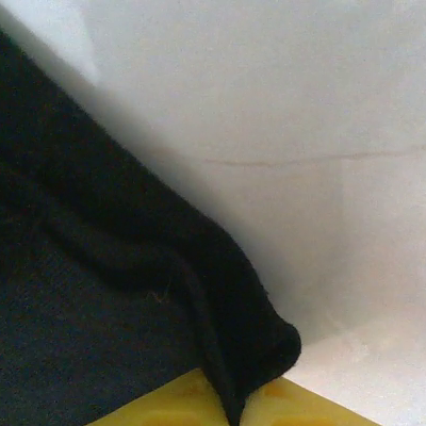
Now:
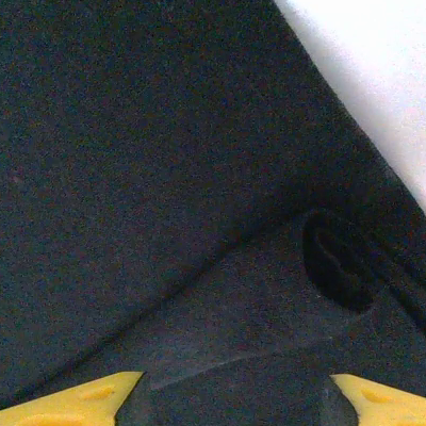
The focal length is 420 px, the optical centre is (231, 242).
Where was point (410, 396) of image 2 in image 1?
on the gripper
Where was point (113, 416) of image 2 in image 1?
on the gripper
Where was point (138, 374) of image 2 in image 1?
on the gripper
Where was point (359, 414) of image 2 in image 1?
on the gripper
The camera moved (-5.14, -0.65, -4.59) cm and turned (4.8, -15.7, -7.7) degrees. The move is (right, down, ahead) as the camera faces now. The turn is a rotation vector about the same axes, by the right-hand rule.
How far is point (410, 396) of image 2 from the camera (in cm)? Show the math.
Match in image 1: it moves with the camera, so can't triangulate
Estimated depth ≈ 7.8 cm
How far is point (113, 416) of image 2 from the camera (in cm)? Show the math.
Match in image 1: it moves with the camera, so can't triangulate
Estimated depth ≈ 7.0 cm
